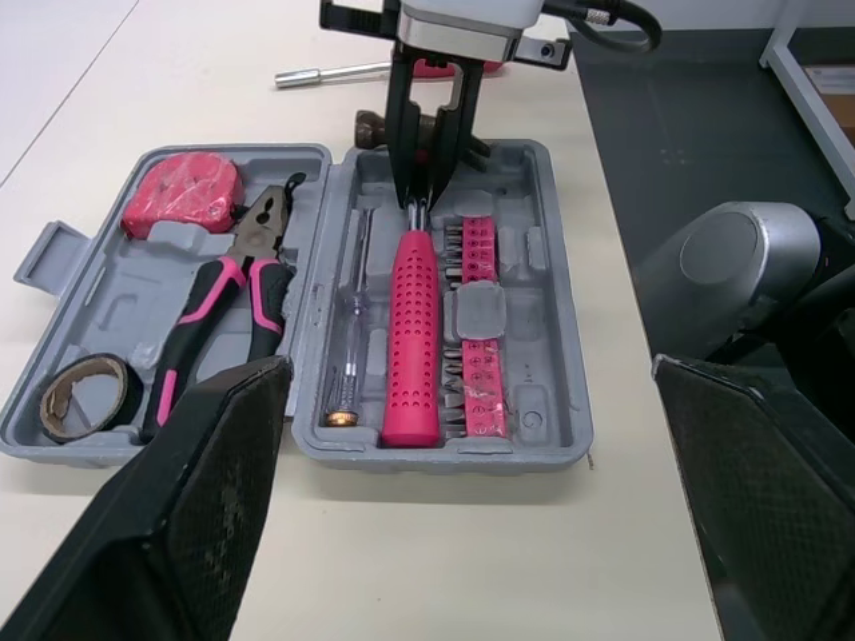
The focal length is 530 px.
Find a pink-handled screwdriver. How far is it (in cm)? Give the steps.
Location: (410, 341)
Edges: (389, 338), (438, 338)
Apparent size = 438 − 389 = 49 px
Actual size ≈ 2.2 cm
Depth = focal length × actual size / apparent size = 530 × 2.2 / 49 = 23.8 cm
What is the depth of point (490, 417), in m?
0.214
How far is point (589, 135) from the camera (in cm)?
34.3
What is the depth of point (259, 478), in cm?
8.2
